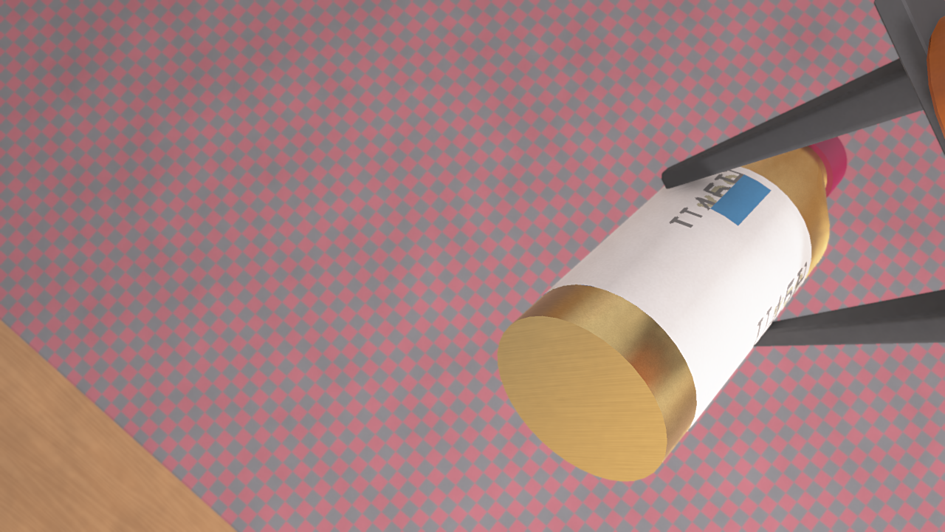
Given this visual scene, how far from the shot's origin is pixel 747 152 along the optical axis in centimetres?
22.7

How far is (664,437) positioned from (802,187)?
9.7 cm

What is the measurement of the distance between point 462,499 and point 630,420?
375 mm

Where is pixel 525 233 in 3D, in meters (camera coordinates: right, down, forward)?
(0.036, -0.023, 0.586)

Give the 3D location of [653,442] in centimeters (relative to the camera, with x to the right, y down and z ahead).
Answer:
(4.4, 4.3, 20.5)

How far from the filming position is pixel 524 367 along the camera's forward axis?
0.22m

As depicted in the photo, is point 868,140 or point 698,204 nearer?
point 698,204

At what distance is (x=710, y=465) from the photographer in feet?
1.84

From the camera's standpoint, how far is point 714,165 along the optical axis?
0.775 feet

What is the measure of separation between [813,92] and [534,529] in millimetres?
357

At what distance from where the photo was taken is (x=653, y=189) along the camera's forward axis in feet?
1.93

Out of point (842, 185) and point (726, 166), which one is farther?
point (842, 185)

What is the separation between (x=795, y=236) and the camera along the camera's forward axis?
24.4 cm

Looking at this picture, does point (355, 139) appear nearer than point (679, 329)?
No

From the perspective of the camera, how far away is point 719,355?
0.22 meters

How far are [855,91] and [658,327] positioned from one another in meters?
0.07

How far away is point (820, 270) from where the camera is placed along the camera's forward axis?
22.72 inches
